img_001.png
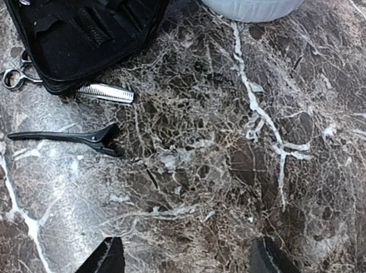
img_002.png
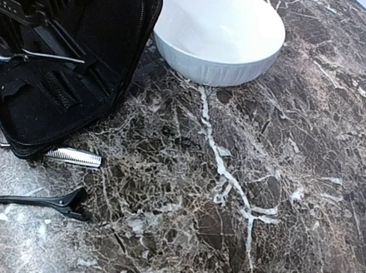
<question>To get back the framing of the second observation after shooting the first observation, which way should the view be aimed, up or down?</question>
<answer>up</answer>
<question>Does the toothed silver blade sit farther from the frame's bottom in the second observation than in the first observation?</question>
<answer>no</answer>
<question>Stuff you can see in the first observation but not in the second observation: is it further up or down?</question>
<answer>down</answer>
